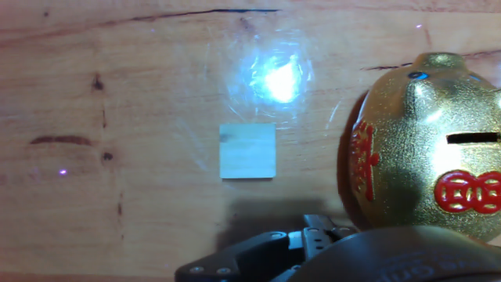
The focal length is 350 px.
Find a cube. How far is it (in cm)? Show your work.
Position in the image: (246, 150)
Endpoints: (219, 150), (275, 150)
Size in pixels = 275 - 219 = 56 px
Real size: about 5.0 cm
Distance = focal length * real size / size in pixels = 350 * 5.0 / 56 = 31.2 cm
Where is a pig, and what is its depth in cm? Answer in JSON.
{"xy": [427, 145], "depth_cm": 24.5}
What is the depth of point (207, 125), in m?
0.36
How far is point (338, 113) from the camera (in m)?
0.36
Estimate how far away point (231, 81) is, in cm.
35.9
